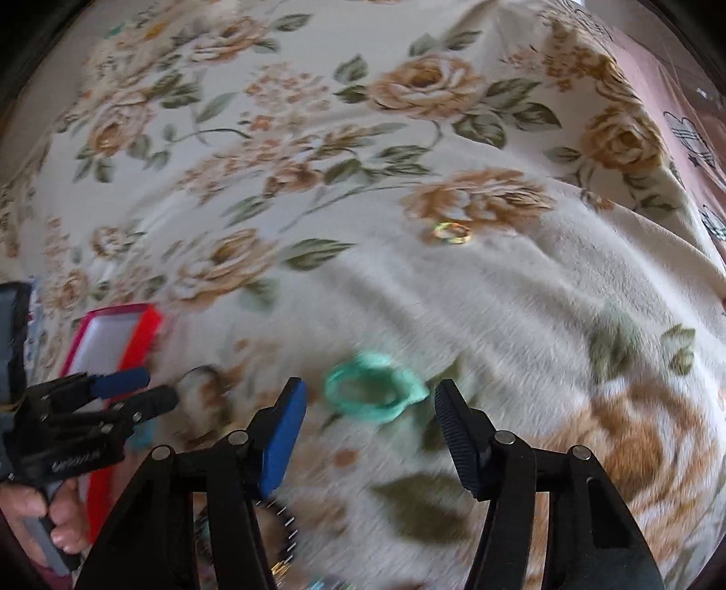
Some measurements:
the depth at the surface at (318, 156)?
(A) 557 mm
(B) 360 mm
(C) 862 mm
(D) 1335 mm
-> (B)
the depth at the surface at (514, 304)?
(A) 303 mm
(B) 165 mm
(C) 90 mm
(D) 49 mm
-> (B)
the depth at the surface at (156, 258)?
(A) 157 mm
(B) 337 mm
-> (B)
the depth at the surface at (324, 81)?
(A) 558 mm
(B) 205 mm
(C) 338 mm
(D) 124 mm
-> (C)
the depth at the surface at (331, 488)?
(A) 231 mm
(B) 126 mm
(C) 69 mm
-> (B)
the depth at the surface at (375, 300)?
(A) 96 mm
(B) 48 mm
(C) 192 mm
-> (C)
